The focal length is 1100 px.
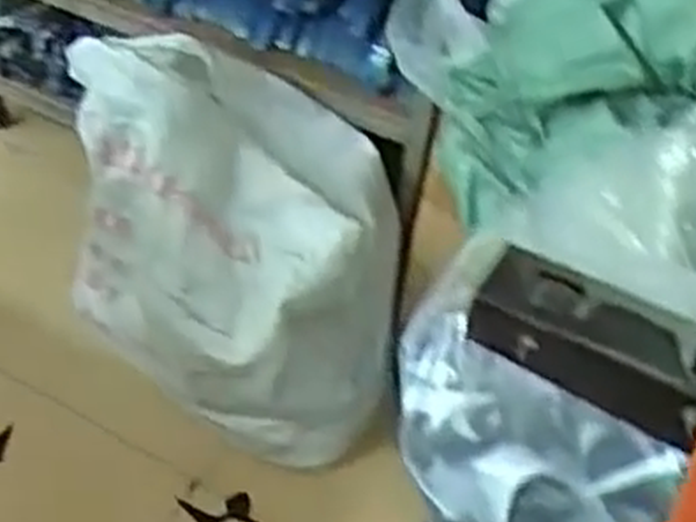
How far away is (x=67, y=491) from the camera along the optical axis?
1672 mm

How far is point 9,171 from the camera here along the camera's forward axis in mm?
1897

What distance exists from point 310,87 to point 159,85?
0.852 feet

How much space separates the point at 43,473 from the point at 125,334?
252 millimetres

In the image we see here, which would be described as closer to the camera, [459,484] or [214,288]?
[459,484]

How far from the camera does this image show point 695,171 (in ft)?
3.448

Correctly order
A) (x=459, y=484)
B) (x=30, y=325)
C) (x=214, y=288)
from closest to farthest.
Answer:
(x=459, y=484)
(x=214, y=288)
(x=30, y=325)

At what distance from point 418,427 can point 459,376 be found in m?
0.068

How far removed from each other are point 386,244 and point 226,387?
0.354m

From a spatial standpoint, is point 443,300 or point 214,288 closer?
point 443,300

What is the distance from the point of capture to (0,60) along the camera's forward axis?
2110mm

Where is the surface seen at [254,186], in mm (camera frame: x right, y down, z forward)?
(-134, -108, 1580)

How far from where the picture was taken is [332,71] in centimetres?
177.0

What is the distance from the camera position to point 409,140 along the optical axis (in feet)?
5.808

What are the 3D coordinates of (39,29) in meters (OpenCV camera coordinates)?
(-0.569, -0.428, 2.016)

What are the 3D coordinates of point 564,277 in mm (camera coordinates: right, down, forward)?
(149, 12, 762)

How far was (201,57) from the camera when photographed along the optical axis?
171.6 centimetres

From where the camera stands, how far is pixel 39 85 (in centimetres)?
204.5

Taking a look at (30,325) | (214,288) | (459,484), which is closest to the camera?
(459,484)

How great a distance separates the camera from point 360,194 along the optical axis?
5.690 ft

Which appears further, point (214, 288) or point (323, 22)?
point (323, 22)

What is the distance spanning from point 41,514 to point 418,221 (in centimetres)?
73.5

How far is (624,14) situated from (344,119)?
0.567 metres
